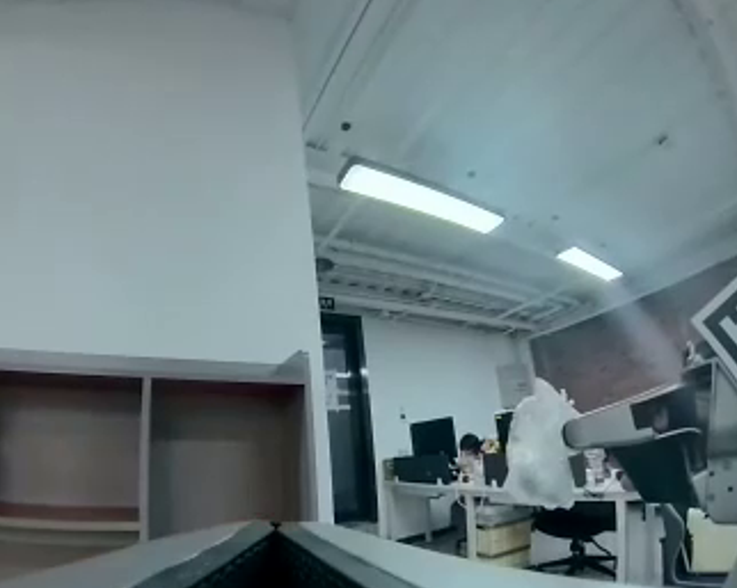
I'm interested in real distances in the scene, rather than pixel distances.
Point (x=163, y=257) and point (x=401, y=85) are 1.710 metres apart.
Measured from the camera, the farther of point (x=326, y=499) and point (x=426, y=454) is point (x=426, y=454).
Behind point (x=241, y=170), at a greater camera distance, sits point (x=422, y=385), by 3.364 metres.
Seen from the camera, point (x=163, y=257) lies at a depth of 0.622 metres.
The distance between the lens and point (x=401, y=85) is 1.821 metres.
Looking through the camera, point (x=303, y=538) is about 0.086 metres away.
